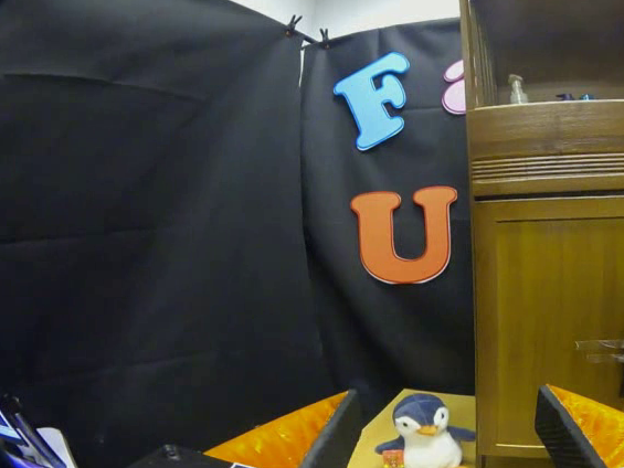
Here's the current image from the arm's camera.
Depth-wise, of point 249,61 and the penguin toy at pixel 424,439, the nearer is the penguin toy at pixel 424,439.
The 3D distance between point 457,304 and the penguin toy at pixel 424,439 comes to 46.8 centimetres.
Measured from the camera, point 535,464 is 44.7 centimetres away.
